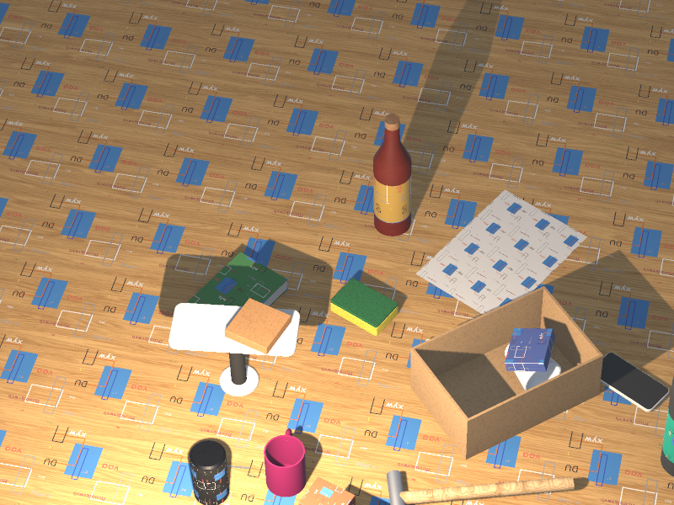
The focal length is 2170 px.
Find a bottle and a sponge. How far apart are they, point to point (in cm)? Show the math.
Bottle: pixel (392, 182), depth ≈ 431.3 cm
Sponge: pixel (364, 306), depth ≈ 427.0 cm
Difference in the image plane ≈ 25.3 cm
Depth difference = 431.3 − 427.0 = 4.3 cm
Distance = √(difference in the image plane² + depth difference²) = √(25.3² + 4.3²) = 25.7 cm
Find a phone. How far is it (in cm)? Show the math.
Position in the image: (632, 383)
Edge pixels: (602, 364), (660, 402)
Size in pixels = √((660 − 602)² + (402 − 364)²) = 69 px
True size ≈ 13.6 cm
Distance = focal length × true size / size in pixels = 2170 × 13.6 / 69 = 427.7 cm
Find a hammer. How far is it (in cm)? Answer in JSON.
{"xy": [472, 491], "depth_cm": 398.5}
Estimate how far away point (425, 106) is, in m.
4.681
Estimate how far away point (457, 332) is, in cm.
412.4
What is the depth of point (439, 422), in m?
4.109
